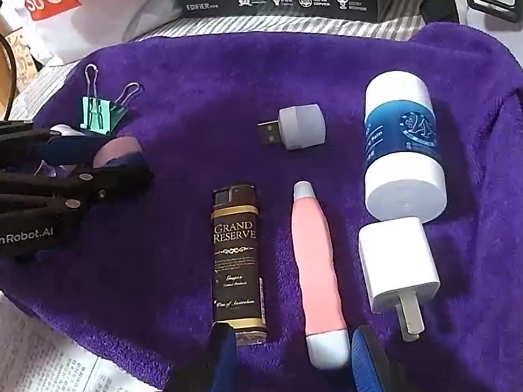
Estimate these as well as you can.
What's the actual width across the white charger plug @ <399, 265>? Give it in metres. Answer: 0.027
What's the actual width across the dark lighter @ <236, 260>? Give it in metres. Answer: 0.021
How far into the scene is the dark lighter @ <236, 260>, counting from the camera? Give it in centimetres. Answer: 15.6
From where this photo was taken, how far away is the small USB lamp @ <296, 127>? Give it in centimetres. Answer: 18.0
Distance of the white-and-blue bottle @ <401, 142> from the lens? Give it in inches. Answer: 5.6
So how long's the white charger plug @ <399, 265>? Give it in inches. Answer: 1.8
